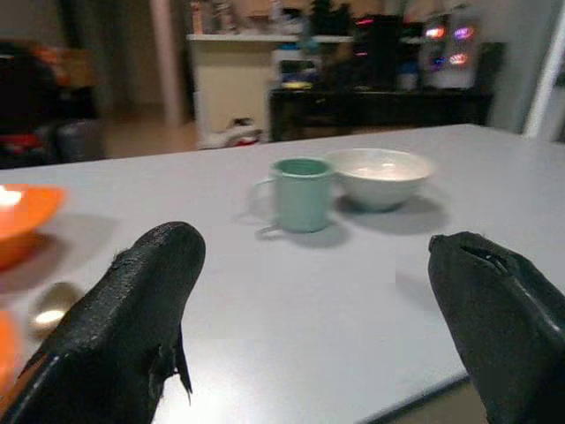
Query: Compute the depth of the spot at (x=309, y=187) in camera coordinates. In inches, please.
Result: 16.6 inches.
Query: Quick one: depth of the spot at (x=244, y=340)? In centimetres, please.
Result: 29.3 centimetres.
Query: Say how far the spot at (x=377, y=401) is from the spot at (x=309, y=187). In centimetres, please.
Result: 24.0 centimetres.
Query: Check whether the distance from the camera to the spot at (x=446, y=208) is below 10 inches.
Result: No.
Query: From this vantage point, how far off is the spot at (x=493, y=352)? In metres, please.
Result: 0.073 metres.
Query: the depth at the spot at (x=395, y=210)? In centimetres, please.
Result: 52.3 centimetres.
